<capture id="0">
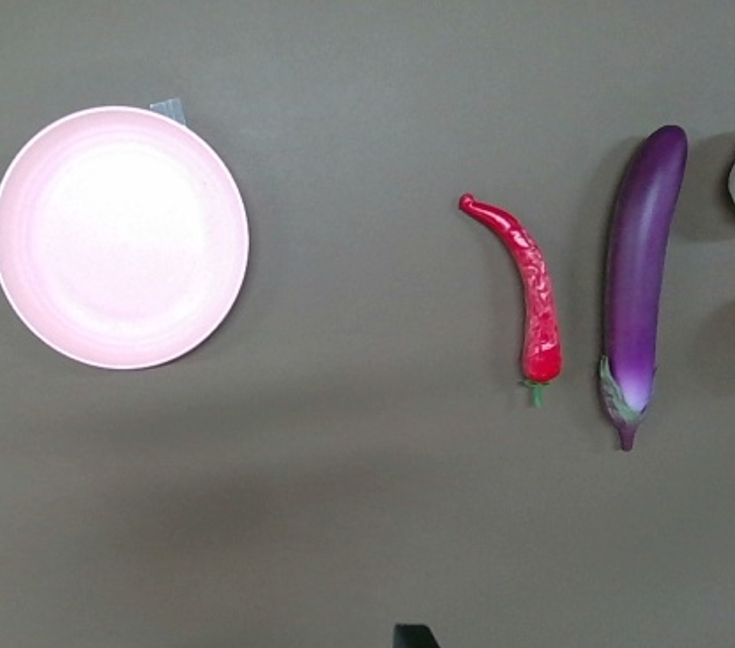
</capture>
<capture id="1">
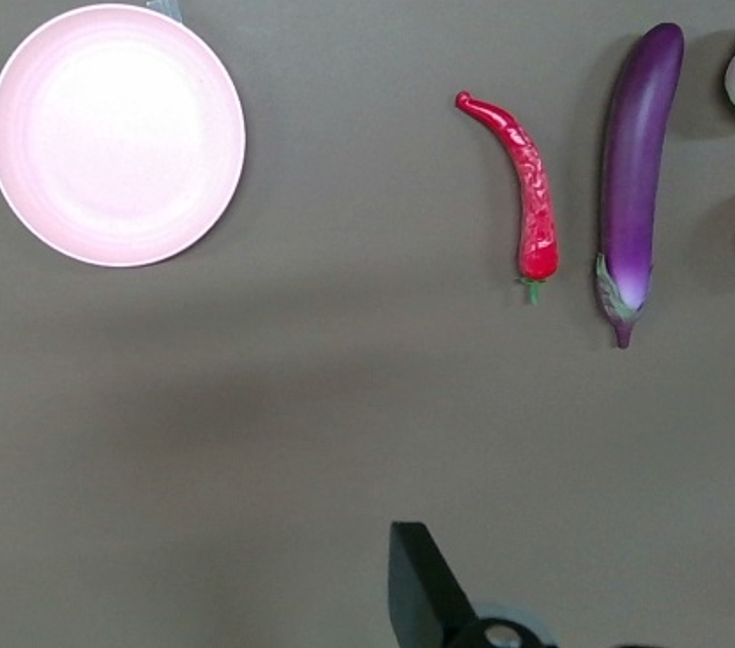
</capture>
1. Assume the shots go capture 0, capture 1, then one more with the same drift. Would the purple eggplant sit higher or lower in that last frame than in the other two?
Higher
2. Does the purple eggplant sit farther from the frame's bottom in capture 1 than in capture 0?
Yes
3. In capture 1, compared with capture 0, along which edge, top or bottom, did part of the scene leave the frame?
Top
